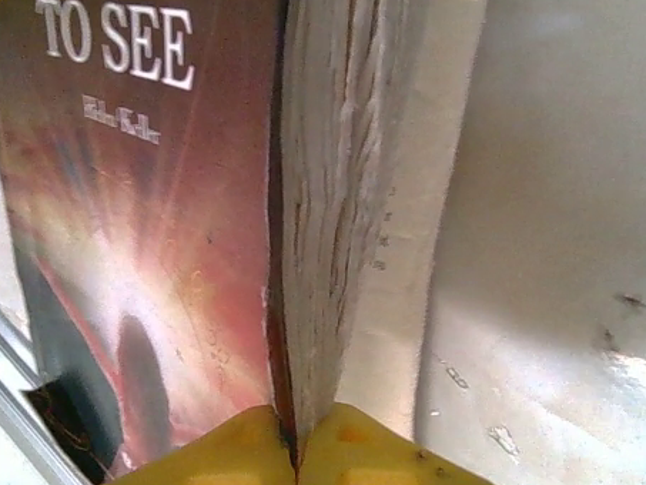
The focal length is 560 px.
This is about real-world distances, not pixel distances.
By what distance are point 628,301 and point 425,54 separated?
54 millimetres

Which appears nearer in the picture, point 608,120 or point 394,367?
point 608,120

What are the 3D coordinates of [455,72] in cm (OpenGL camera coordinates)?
(2.3, 2.9, -9.6)

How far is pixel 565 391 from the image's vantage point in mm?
107

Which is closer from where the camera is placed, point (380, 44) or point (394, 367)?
point (380, 44)

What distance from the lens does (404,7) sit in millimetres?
90

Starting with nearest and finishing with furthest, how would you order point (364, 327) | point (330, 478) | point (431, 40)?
point (330, 478)
point (431, 40)
point (364, 327)

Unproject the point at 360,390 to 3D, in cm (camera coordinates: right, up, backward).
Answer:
(0.8, -3.4, -13.2)

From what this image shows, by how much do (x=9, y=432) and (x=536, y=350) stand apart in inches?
9.88

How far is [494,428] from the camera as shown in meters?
0.12

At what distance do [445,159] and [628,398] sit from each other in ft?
0.17

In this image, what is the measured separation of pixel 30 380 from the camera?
0.23m

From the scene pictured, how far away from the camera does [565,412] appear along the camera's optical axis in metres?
0.11

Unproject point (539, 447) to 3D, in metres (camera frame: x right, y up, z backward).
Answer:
(0.043, -0.041, -0.114)

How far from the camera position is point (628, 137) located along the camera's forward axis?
0.285 ft

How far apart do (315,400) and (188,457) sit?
25mm

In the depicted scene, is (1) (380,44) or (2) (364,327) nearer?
(1) (380,44)

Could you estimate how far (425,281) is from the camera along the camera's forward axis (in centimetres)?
11.4

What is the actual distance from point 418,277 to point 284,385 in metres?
0.04

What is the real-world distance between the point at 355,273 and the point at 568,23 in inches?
2.07

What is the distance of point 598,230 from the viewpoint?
94 mm

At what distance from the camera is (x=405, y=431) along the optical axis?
0.13 m

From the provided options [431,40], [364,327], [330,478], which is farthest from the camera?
[364,327]
